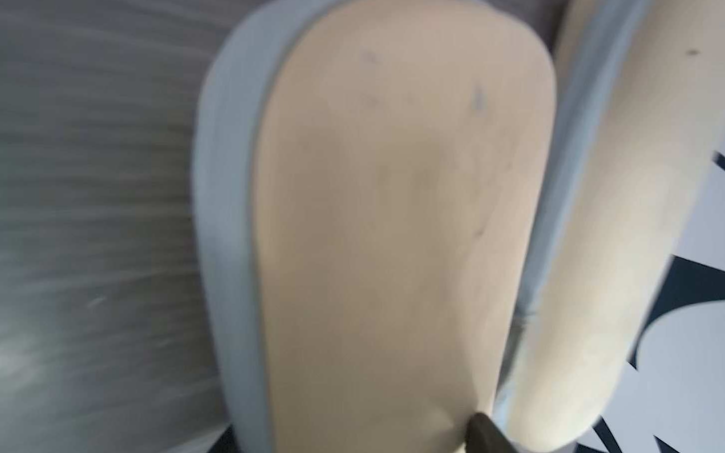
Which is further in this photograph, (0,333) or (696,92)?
(696,92)

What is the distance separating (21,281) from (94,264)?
0.036ft

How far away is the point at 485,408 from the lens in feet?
0.297

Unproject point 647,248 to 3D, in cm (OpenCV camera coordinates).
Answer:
(10.0, 0.7, 11.3)

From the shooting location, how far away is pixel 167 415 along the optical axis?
0.086 meters

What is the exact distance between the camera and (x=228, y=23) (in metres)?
0.069

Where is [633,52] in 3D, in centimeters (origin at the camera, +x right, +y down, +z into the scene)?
(7.8, -4.6, 9.5)

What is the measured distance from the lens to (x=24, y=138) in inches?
2.34

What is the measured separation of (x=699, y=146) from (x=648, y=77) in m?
0.033

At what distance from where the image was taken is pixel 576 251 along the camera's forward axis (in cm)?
11.3

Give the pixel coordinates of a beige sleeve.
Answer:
(395, 219)

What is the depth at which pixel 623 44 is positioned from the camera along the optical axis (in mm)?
96

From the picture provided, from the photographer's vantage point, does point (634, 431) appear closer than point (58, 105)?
No

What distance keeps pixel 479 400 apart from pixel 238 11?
10.2cm

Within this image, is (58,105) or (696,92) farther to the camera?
(696,92)

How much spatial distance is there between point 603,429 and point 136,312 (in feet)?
1.446

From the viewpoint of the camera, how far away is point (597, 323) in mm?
120

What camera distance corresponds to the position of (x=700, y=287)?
0.296 m
